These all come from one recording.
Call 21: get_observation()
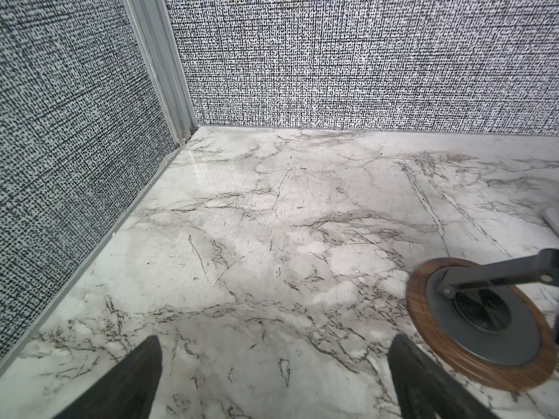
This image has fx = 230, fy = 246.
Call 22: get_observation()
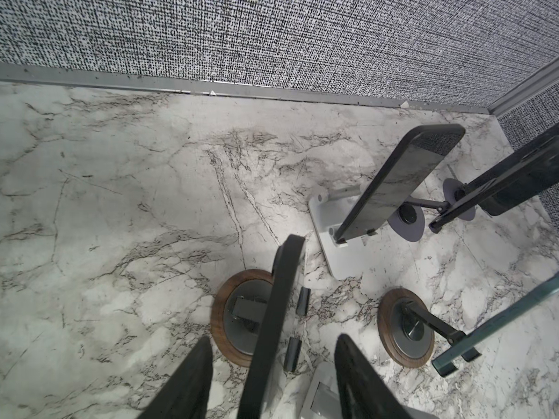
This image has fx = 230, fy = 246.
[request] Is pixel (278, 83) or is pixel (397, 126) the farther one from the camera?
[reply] Pixel (397, 126).
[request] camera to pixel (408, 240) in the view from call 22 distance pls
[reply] 38.2 centimetres.
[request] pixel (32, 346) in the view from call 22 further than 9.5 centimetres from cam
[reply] Yes.
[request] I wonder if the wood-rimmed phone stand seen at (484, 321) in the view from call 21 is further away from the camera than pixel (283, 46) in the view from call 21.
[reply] No.
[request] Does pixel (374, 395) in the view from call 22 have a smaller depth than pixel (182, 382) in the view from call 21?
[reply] Yes.
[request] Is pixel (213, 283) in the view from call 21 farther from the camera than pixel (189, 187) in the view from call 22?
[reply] No.
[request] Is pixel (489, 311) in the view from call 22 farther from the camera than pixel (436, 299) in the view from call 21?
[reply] Yes.
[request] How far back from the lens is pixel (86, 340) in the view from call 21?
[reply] 18.3 centimetres.
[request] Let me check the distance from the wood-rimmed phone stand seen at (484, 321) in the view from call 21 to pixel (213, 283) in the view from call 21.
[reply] 21.4 centimetres.
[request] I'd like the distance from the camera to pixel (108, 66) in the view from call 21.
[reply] 32.1 centimetres.
